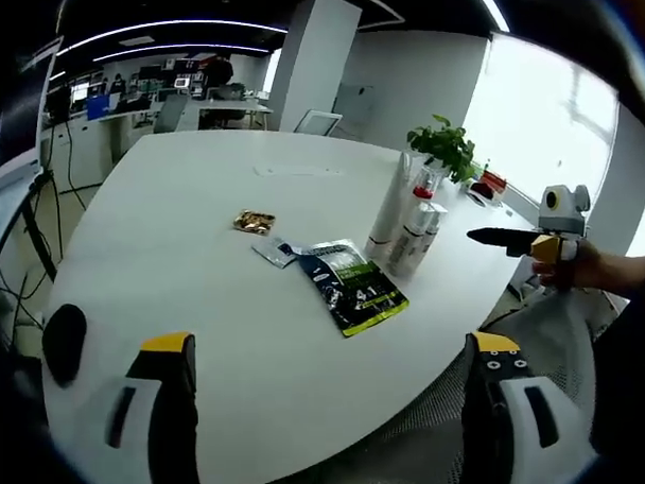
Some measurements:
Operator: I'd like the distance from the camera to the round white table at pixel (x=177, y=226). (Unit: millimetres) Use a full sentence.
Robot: The range from the camera to the round white table at pixel (x=177, y=226) is 322 mm.
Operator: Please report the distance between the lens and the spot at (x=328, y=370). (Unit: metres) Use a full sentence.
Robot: The distance from the camera to the spot at (x=328, y=370) is 0.205 m.
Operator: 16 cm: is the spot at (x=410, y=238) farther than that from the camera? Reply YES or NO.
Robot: YES
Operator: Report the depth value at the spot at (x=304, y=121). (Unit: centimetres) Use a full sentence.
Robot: The estimated depth of the spot at (x=304, y=121) from the camera is 118.4 cm.
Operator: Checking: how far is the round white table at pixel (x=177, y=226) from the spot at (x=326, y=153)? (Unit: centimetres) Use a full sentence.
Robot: Between the round white table at pixel (x=177, y=226) and the spot at (x=326, y=153), the distance is 70.9 cm.
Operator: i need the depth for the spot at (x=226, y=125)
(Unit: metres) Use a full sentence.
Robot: The spot at (x=226, y=125) lies at roughly 2.937 m from the camera.
